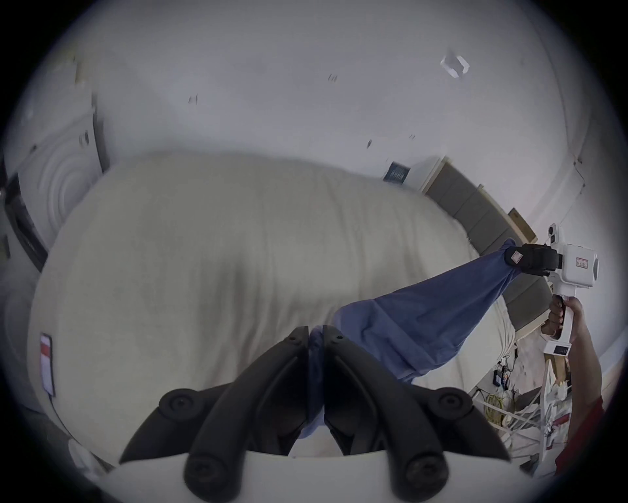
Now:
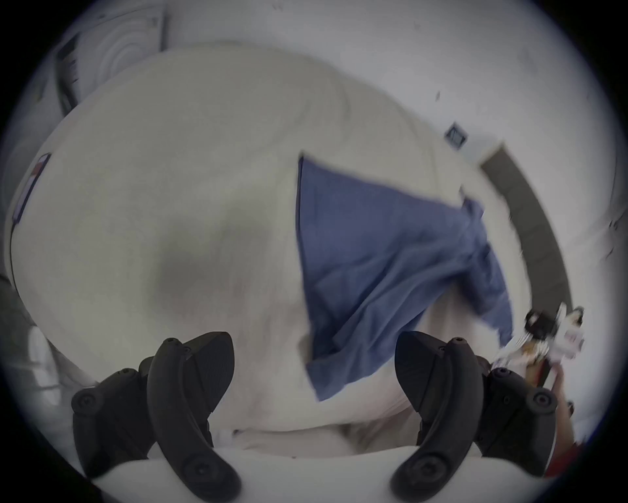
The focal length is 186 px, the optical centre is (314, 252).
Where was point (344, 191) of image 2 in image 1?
hidden
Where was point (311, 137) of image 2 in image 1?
[231, 324]
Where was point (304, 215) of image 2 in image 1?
hidden
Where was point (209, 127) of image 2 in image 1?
[161, 343]
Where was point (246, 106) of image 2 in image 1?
[175, 303]
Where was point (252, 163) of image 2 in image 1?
[201, 373]
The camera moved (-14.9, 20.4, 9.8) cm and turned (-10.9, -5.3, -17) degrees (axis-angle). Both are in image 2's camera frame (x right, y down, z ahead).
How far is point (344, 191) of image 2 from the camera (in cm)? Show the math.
Same point in image 1: hidden, so can't triangulate
Depth by eye ~ 22.8 cm
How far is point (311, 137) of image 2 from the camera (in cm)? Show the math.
Same point in image 1: (231, 324)
Lens distortion: too large to triangulate
Depth by eye ~ 25.2 cm
